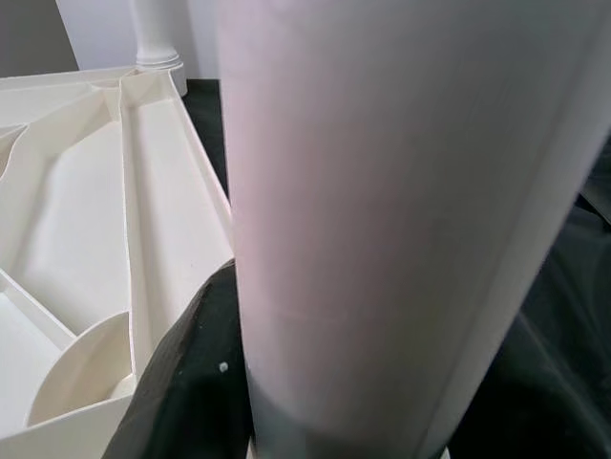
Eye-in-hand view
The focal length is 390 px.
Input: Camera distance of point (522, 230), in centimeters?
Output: 5.0
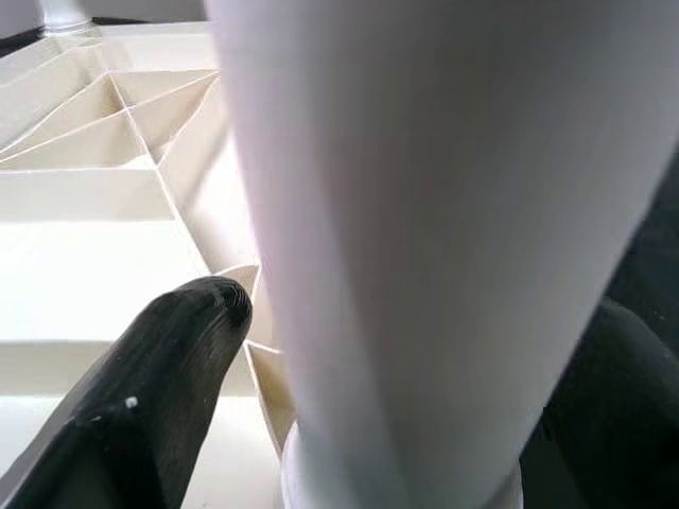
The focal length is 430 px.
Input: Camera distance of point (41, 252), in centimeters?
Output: 20.2
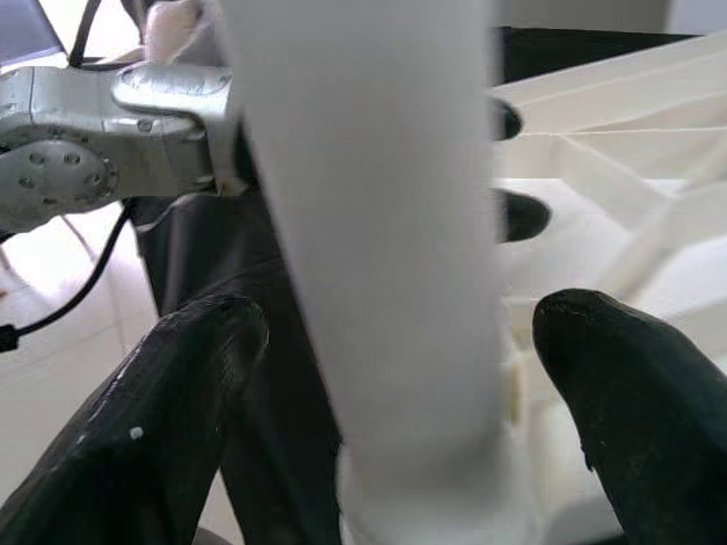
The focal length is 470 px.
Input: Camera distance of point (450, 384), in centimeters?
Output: 9.2
